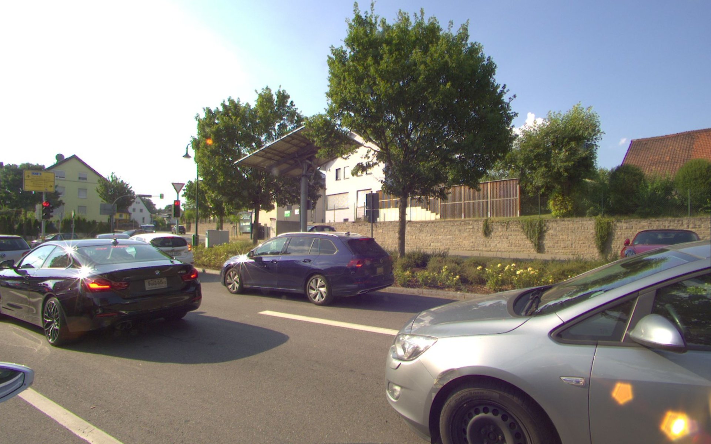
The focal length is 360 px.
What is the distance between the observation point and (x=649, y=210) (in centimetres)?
1804

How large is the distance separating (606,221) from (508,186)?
7.12m

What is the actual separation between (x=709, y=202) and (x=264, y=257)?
20445 millimetres

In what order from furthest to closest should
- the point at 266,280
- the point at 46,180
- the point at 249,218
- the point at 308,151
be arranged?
1. the point at 249,218
2. the point at 46,180
3. the point at 308,151
4. the point at 266,280

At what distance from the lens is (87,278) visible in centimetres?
474

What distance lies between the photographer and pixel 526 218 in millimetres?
23055

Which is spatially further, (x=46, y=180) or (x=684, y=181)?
(x=46, y=180)

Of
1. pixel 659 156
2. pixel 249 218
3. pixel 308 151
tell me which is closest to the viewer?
pixel 308 151

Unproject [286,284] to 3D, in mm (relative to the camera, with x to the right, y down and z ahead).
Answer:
(-1493, 1156, 7862)

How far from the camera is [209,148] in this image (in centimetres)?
1638

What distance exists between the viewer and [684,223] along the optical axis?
1632 cm

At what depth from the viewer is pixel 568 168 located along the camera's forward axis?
1851 cm

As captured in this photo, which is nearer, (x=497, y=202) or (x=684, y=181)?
(x=684, y=181)

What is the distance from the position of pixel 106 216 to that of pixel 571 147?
6874 cm

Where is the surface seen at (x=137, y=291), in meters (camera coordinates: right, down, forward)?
(-2.99, 0.83, 4.97)

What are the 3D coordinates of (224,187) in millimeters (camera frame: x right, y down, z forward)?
(-6214, -1903, 17215)

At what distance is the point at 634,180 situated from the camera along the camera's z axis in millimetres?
18795

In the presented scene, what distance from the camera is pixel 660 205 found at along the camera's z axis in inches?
715

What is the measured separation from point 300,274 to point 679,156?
1536 inches

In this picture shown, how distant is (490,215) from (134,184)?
53.6 metres

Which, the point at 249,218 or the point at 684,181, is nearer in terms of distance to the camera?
the point at 684,181

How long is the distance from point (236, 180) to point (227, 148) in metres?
1.55

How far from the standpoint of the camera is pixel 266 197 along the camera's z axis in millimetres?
18131
